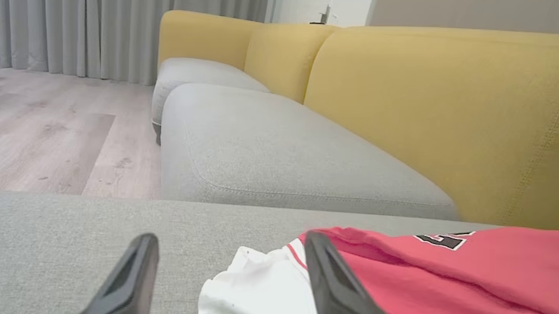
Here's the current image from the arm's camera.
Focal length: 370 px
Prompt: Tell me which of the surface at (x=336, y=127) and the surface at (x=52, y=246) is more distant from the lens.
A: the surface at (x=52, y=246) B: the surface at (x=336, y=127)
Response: B

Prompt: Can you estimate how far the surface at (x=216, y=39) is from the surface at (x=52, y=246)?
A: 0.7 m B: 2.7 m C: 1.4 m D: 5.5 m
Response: B

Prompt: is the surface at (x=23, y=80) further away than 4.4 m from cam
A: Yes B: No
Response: B

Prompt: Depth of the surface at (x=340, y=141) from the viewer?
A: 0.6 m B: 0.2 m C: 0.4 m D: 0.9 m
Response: D

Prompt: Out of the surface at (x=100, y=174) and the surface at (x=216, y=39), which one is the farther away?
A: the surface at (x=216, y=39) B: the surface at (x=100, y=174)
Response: A

